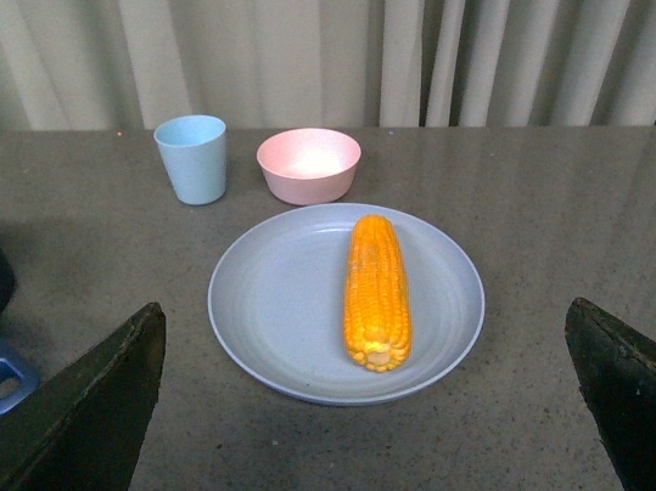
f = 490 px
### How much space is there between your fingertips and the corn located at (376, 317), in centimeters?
Approximately 24.8 centimeters.

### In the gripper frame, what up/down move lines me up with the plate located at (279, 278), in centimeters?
It's 20.6 centimeters down in the gripper's frame.

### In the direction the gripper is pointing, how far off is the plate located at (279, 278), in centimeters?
Approx. 26.8 centimeters.

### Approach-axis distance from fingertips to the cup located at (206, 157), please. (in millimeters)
Still 392 millimeters.

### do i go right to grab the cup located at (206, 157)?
no

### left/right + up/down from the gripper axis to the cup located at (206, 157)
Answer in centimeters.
Shift 13.4 centimeters left and 14.3 centimeters down.

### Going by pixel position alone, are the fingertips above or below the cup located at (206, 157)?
The fingertips appear below the cup located at (206, 157) in the 2D image.

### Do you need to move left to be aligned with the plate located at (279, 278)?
yes

